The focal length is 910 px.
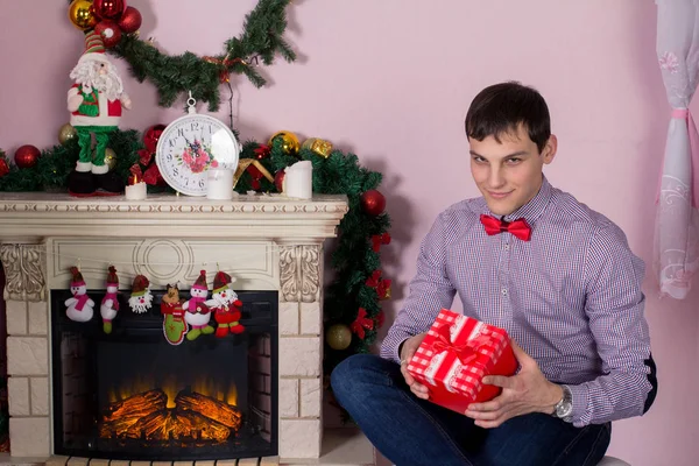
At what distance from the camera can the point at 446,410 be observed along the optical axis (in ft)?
6.56

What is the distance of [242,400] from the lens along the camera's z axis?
8.96 ft

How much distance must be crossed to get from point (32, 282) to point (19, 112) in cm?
53

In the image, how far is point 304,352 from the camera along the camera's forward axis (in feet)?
8.69

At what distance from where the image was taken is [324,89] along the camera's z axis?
2.81m

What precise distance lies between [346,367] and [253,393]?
0.78m

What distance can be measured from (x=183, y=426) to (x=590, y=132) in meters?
1.55

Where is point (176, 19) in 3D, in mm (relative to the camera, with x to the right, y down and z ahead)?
(-525, -649, 2754)

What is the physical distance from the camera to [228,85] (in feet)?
9.16

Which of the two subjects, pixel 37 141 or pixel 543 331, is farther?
pixel 37 141

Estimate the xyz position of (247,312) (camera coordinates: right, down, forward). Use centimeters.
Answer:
(-30, 23, 265)

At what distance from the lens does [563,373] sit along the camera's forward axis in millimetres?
2053

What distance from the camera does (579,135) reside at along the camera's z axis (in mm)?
2863

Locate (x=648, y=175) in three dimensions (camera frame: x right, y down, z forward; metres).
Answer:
(0.95, -0.18, 2.89)

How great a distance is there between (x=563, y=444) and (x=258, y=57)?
151cm

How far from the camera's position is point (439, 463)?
6.06ft

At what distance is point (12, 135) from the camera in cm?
276

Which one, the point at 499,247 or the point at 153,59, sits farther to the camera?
the point at 153,59

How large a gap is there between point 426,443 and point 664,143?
149 cm

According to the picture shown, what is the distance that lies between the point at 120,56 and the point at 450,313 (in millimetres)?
1435
